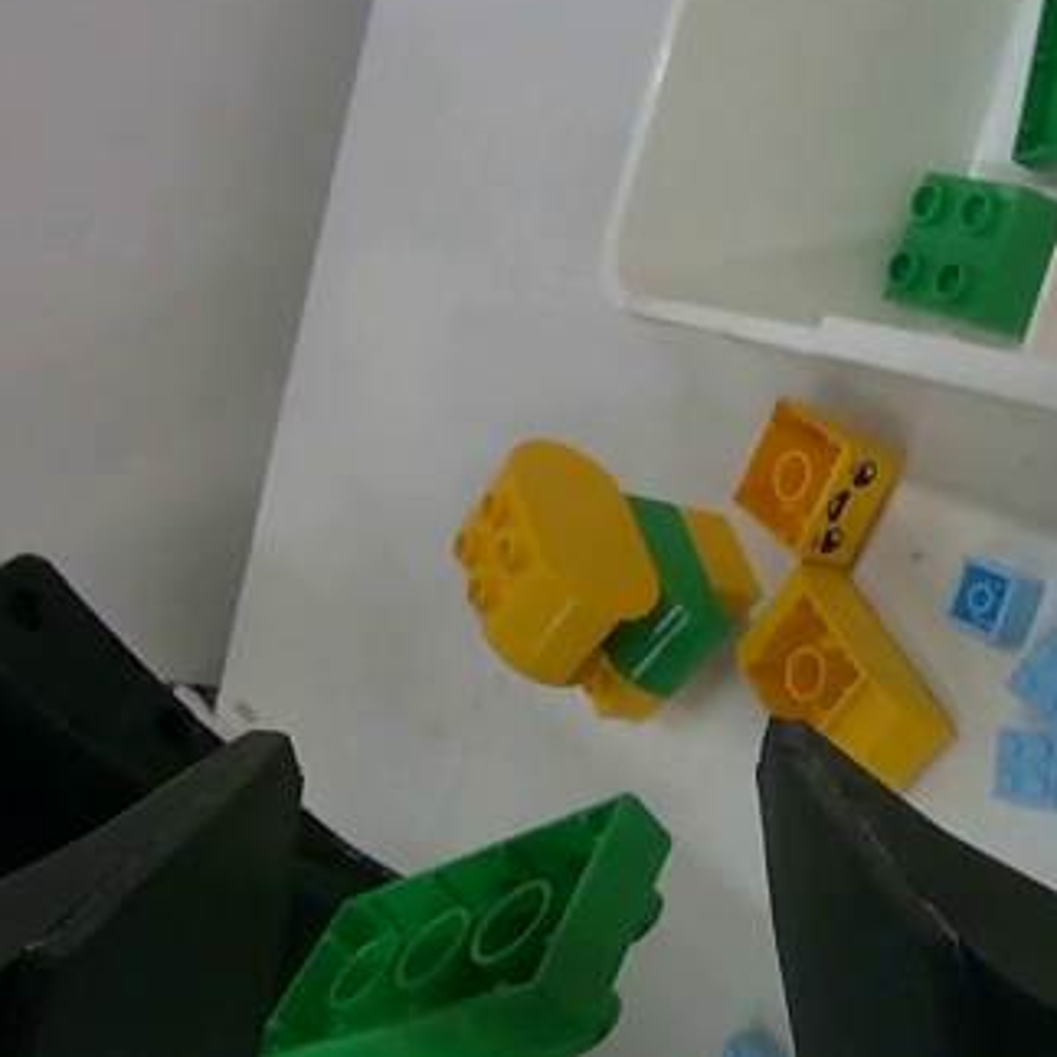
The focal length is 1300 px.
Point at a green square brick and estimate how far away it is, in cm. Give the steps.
Pixel: (679, 636)
Edges: (657, 691), (687, 527)
Span in pixels = sqrt((687 - 657)^2 + (691 - 527)^2) = 167 px
Physical span ≈ 4.7 cm
Depth = focal length * physical span / span in pixels = 1300 * 4.7 / 167 = 36.6 cm
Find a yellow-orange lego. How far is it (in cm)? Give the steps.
Pixel: (823, 662)
Edges: (770, 606), (927, 764)
Span in pixels = sqrt((927 - 770)^2 + (764 - 606)^2) = 223 px
Physical span ≈ 5.5 cm
Depth = focal length * physical span / span in pixels = 1300 * 5.5 / 223 = 32.1 cm
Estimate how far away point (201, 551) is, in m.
0.788
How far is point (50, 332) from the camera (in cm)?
70.6
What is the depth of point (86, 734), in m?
0.215
